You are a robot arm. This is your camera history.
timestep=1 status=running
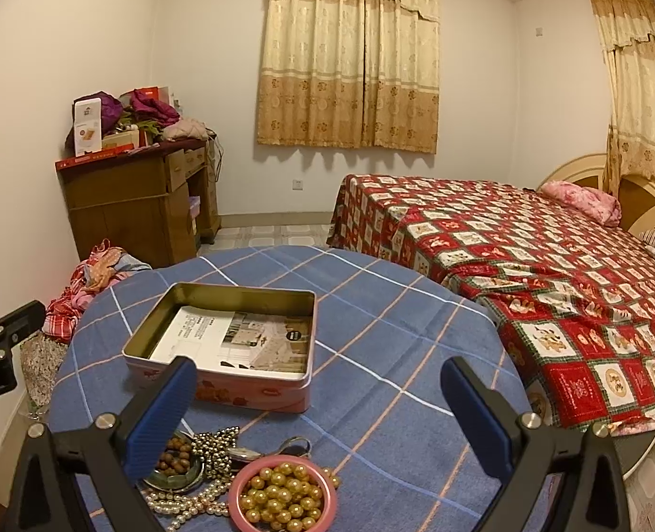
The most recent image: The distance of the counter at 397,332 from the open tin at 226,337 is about 22.0 centimetres.
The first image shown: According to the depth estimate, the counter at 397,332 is 36.8 centimetres from the camera.
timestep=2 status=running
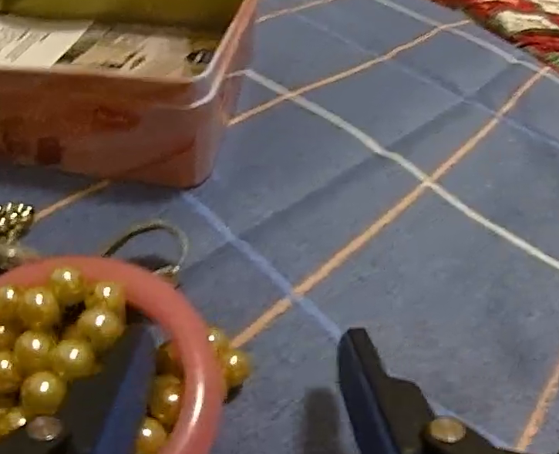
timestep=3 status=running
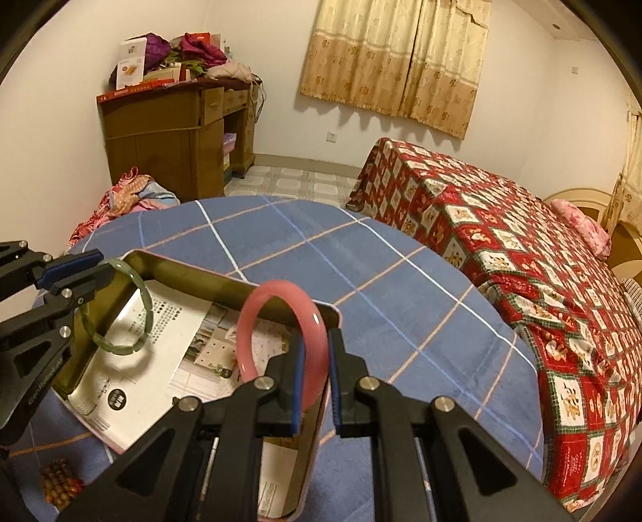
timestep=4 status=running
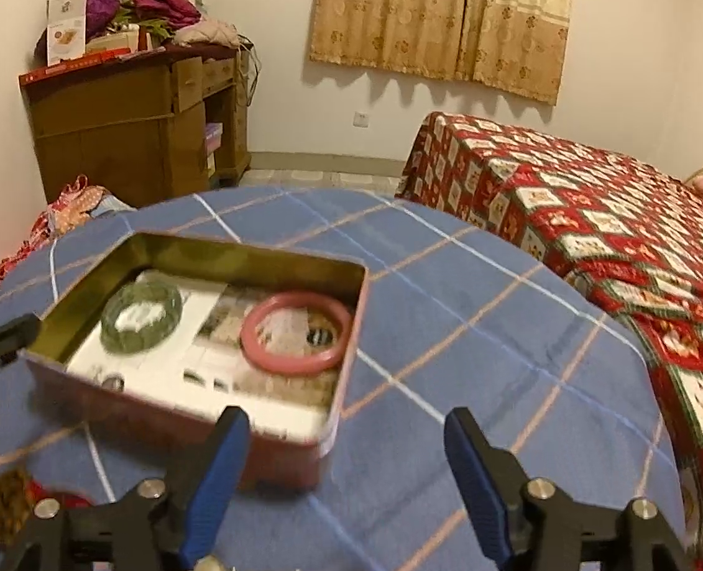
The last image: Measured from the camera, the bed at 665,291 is 36.6 centimetres away.
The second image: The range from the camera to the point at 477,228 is 19.0 centimetres.
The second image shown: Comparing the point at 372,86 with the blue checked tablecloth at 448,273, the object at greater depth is the point at 372,86.
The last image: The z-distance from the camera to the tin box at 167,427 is 16.0 centimetres.
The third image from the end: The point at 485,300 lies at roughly 16.3 centimetres from the camera.
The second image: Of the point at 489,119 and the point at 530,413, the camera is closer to the point at 530,413.
